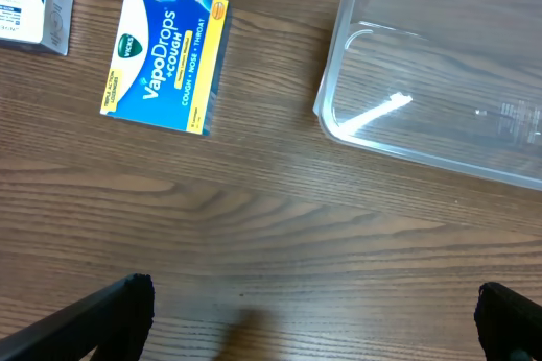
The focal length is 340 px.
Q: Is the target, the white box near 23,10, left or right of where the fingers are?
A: Left
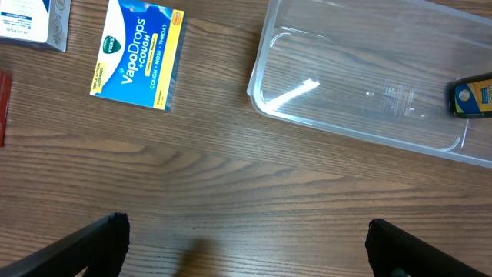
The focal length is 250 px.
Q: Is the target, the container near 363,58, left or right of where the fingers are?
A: Right
